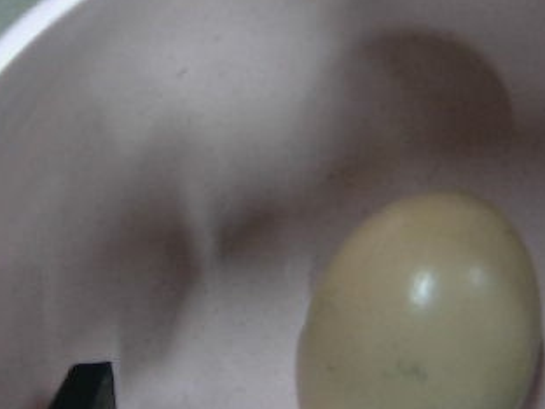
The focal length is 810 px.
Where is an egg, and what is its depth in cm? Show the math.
Pixel: (418, 353)
Endpoints: (299, 345), (540, 345)
Size in pixels = 540 - 299 = 241 px
Real size ≈ 4.3 cm
Depth = focal length * real size / size in pixels = 810 * 4.3 / 241 = 14.5 cm
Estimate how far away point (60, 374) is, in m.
0.148
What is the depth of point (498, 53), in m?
0.149
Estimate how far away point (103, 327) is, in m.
0.156
